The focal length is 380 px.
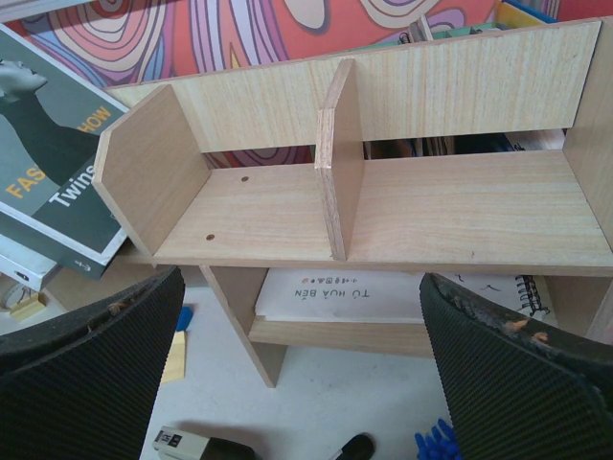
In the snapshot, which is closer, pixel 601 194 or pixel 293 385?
pixel 601 194

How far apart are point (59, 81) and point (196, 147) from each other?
0.144 meters

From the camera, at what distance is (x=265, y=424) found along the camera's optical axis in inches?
18.51

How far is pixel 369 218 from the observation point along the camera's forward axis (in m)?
0.329

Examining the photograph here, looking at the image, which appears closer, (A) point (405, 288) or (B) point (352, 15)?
(A) point (405, 288)

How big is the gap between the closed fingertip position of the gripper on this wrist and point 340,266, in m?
0.162

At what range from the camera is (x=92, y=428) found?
3.43 inches

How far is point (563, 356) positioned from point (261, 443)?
459 mm

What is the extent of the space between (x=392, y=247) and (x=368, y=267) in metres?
0.025

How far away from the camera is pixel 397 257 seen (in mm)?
292

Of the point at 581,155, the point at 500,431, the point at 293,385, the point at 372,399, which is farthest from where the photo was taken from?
the point at 293,385

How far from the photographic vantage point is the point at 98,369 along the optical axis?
0.089 metres

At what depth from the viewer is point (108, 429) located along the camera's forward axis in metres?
0.094

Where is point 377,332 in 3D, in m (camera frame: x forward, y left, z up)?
(0.392, -0.075, -0.101)

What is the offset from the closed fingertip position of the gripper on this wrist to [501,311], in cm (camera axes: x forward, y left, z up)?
(-4.9, -5.4, -0.3)

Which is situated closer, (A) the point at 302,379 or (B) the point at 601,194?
(B) the point at 601,194

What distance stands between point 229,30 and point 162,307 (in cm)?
61.9

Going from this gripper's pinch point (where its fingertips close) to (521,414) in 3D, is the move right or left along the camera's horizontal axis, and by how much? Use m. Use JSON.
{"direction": "right", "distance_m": 0.048}

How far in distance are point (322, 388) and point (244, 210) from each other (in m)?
0.262

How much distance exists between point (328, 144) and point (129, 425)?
19.4 cm

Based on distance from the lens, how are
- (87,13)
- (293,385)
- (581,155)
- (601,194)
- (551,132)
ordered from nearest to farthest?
(601,194) < (581,155) < (551,132) < (293,385) < (87,13)

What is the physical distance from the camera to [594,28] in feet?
0.888

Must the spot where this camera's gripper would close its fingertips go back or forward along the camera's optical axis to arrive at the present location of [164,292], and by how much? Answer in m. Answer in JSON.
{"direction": "back", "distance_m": 0.020}

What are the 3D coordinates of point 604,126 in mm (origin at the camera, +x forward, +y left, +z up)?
(267, -213, 76)

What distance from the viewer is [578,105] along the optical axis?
308mm

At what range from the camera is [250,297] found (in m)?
0.428

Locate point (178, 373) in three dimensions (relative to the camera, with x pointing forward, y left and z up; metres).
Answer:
(0.547, 0.184, -0.201)
